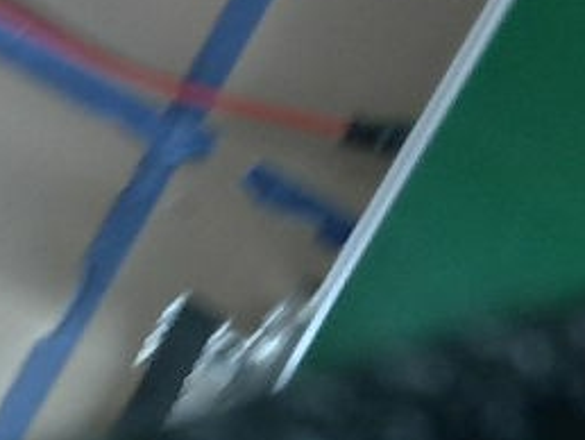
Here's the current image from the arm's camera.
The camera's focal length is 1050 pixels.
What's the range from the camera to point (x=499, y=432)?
Point (x=499, y=432) sits about 14.6 cm away.
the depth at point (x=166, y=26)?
It's about 29.3 cm away.
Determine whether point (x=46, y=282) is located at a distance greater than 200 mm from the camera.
yes
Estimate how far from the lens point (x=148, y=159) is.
Around 29.3 cm.
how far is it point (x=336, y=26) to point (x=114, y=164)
It's about 7.1 cm.
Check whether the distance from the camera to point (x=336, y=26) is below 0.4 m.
yes
